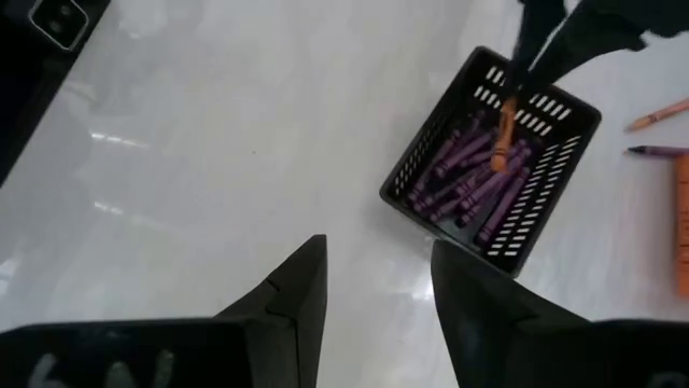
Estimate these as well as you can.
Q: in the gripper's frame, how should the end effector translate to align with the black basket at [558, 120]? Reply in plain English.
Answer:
Slide 16.9 centimeters to the right and 1.2 centimeters up.
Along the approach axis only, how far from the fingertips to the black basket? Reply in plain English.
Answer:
20.2 centimeters.
